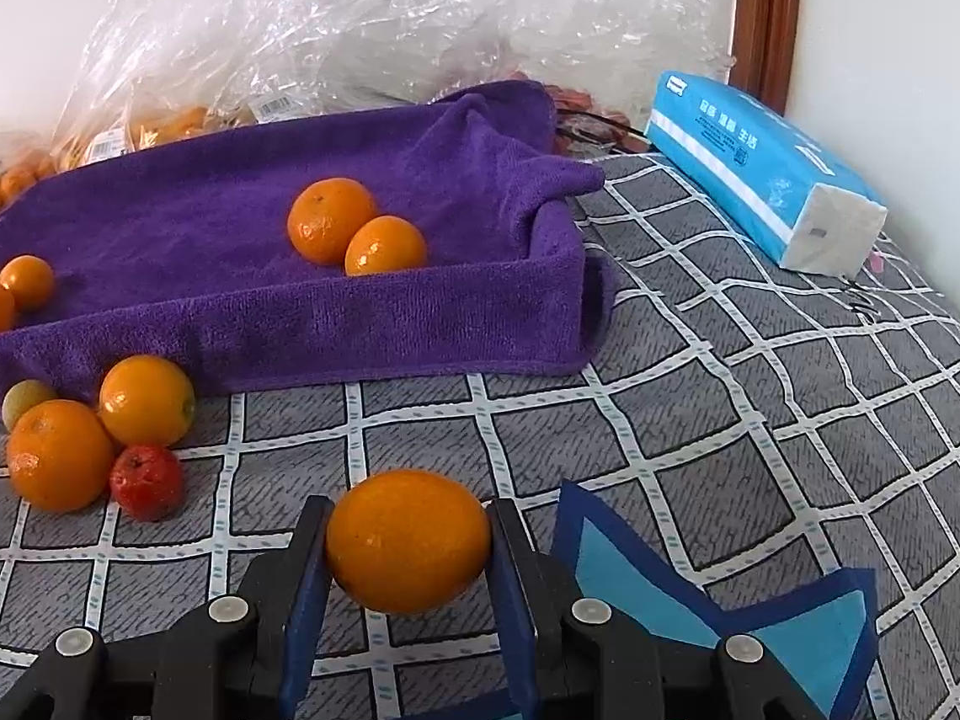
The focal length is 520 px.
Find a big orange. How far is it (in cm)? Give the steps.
Location: (337, 208)
Endpoints: (302, 255), (354, 180)
Size in pixels = sqrt((354 - 302)^2 + (255 - 180)^2) = 91 px
True size ≈ 4.1 cm
Depth = focal length * true size / size in pixels = 520 * 4.1 / 91 = 23.4 cm
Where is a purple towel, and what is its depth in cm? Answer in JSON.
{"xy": [168, 249], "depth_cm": 25.5}
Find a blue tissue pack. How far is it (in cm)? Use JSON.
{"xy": [809, 211], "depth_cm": 18.6}
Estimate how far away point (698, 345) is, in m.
0.168
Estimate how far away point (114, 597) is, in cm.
12.5
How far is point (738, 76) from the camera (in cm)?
41.5
